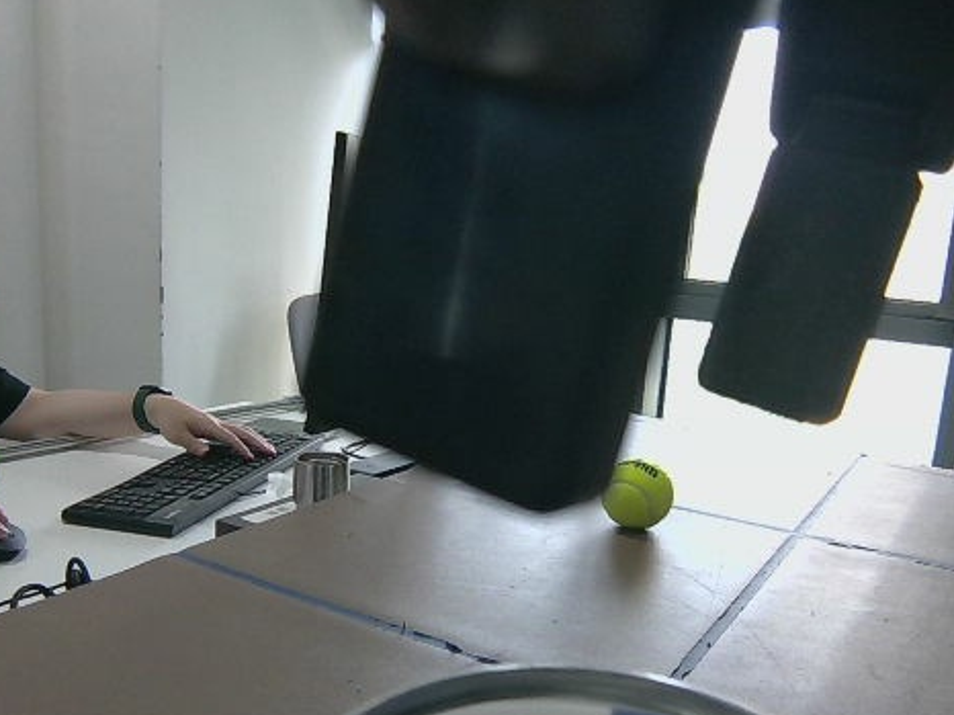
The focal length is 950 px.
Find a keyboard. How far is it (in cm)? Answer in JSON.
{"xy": [185, 488], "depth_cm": 118.7}
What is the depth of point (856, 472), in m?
1.160
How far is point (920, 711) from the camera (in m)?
0.582
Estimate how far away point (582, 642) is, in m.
0.645
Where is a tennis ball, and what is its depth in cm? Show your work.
Pixel: (641, 494)
Opposite edges: (625, 527), (653, 463)
Size in pixels = √((653 − 625)² + (527 − 463)²) = 70 px
Physical size ≈ 6.4 cm
Depth = focal length × physical size ÷ size in pixels = 950 × 6.4 ÷ 70 = 86.9 cm
